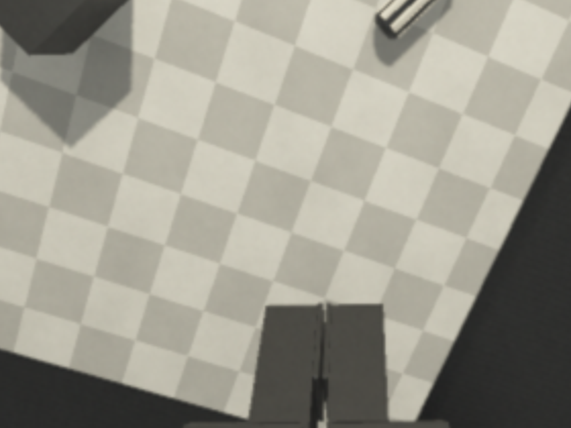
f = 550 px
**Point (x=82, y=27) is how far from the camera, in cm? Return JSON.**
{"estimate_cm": 34.7}

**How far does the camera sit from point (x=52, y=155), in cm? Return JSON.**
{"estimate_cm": 39.7}

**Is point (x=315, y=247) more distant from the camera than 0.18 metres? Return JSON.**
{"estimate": true}

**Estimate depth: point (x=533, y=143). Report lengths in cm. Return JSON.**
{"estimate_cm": 36.9}

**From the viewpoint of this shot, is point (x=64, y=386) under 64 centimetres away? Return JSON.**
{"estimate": false}

